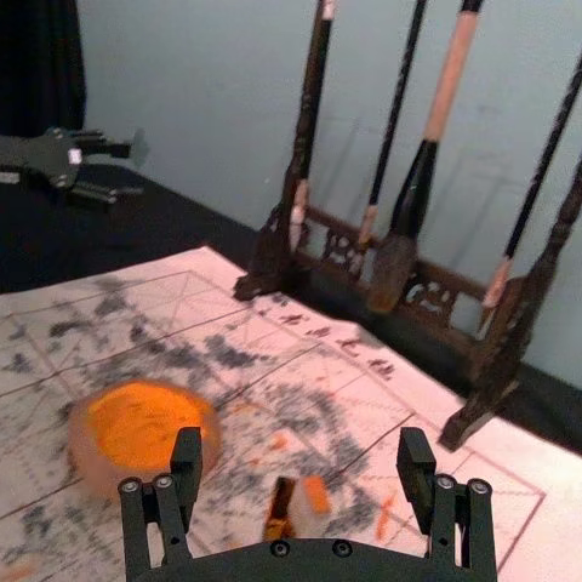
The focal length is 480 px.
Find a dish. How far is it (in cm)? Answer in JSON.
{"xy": [146, 426], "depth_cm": 31.1}
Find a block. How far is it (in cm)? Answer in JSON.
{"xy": [312, 506], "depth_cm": 19.8}
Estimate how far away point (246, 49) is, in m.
0.63
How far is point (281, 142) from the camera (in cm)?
62.6
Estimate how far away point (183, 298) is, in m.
0.49
